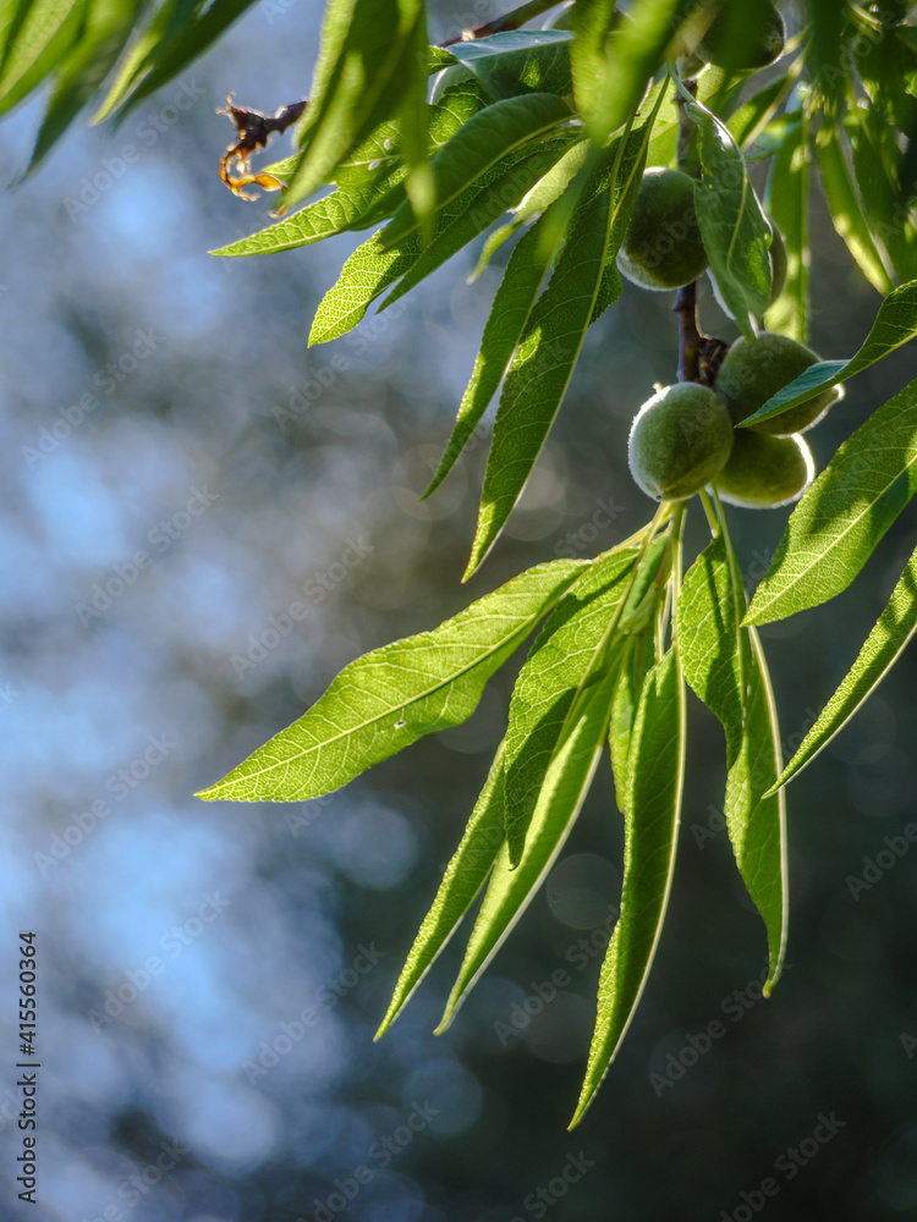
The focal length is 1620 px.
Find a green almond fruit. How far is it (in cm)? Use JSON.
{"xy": [679, 441], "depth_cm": 31.1}
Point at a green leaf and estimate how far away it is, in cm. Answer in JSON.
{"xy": [643, 862], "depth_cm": 31.0}
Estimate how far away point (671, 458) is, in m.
0.311
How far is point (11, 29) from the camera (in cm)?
20.0
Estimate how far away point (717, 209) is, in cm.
27.0
